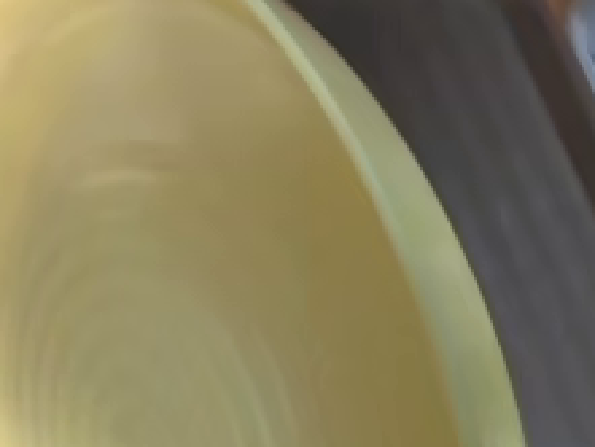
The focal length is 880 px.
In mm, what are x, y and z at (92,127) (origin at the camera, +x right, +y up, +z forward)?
(-34, 17, 168)

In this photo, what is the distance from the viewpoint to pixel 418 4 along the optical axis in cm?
38.3

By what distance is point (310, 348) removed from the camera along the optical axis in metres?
0.142

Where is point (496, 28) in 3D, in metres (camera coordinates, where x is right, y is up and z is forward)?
(0.088, 0.086, 0.383)

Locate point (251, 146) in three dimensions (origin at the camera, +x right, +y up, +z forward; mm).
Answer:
(-6, 12, 147)

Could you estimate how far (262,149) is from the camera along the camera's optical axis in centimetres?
14.5

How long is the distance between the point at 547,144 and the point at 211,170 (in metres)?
0.251

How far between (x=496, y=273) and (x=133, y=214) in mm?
220

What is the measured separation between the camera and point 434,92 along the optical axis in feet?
1.224

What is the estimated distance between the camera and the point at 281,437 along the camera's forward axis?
0.147 metres

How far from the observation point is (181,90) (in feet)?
0.504

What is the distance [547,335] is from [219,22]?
243 mm

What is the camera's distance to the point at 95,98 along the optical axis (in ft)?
0.546

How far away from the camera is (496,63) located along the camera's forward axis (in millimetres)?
379

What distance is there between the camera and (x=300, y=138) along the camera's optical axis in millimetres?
140
